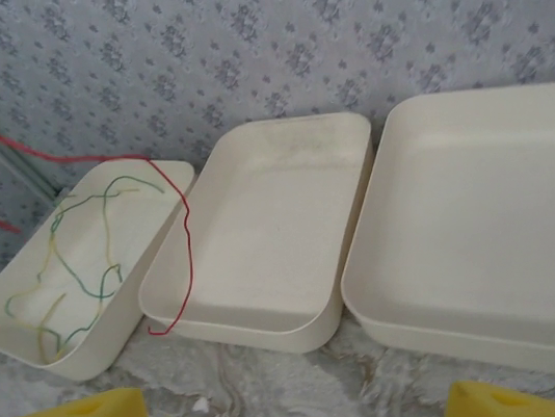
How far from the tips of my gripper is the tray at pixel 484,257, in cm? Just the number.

44.5

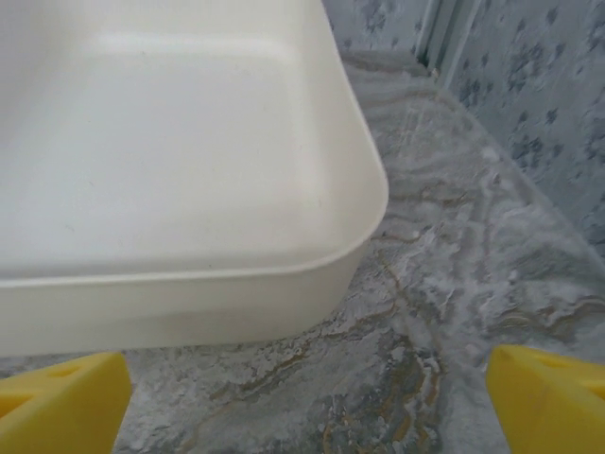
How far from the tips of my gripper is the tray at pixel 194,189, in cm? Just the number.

19.0

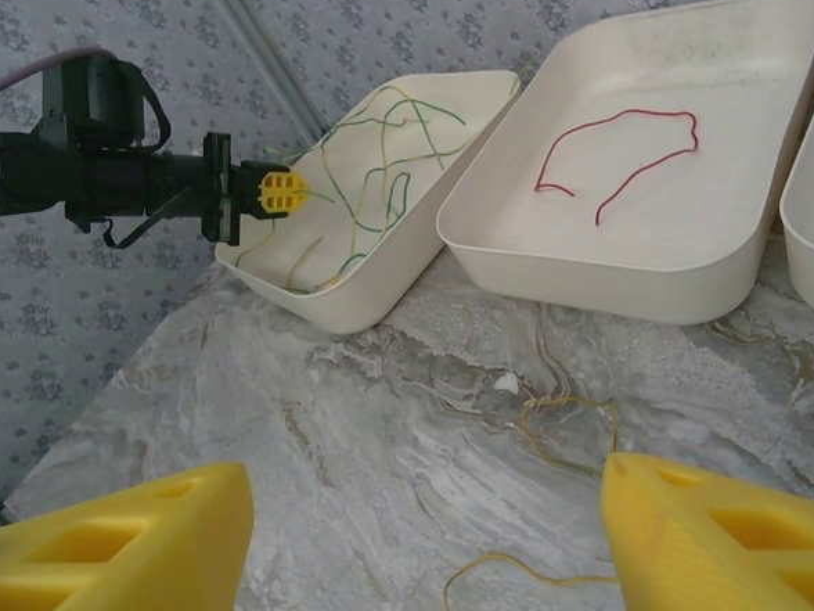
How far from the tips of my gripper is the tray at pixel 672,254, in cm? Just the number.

40.8

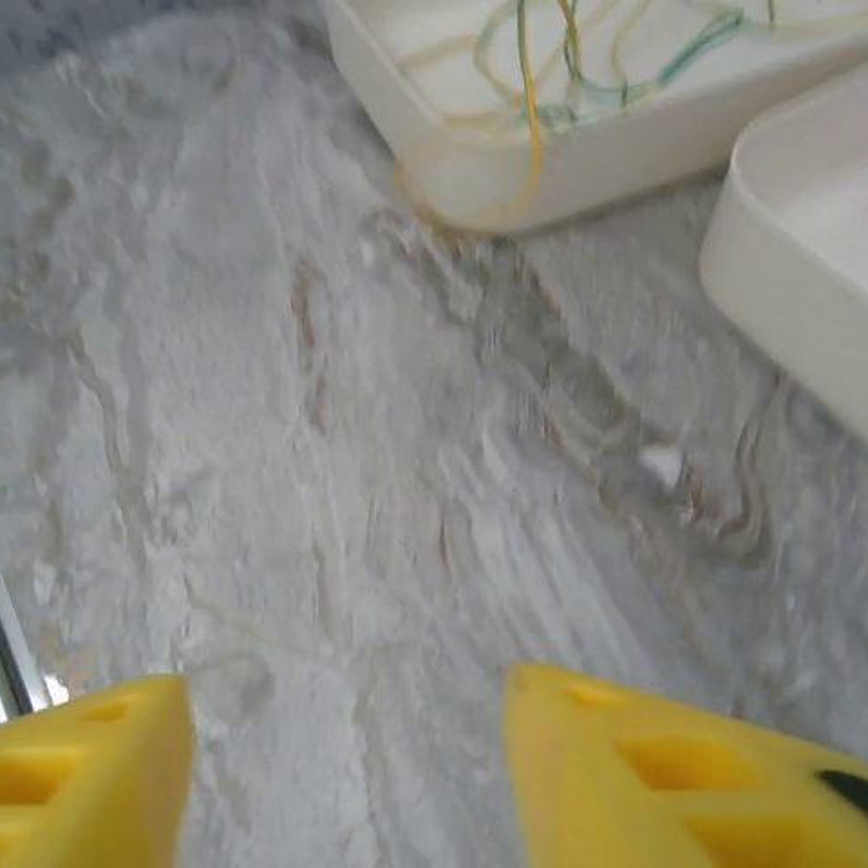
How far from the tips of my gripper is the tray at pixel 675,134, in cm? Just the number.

38.0

